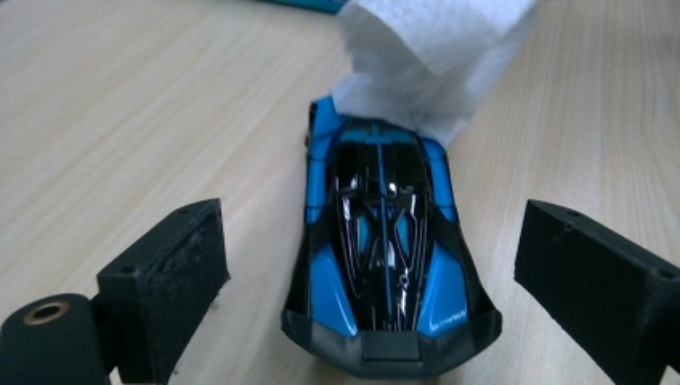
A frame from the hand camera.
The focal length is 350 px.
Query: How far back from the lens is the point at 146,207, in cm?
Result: 17.8
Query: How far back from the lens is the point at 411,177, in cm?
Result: 14.0
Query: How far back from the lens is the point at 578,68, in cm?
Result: 22.5
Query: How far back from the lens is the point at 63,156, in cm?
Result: 20.2
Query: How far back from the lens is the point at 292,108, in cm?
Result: 21.6
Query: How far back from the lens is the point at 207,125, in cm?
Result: 21.0
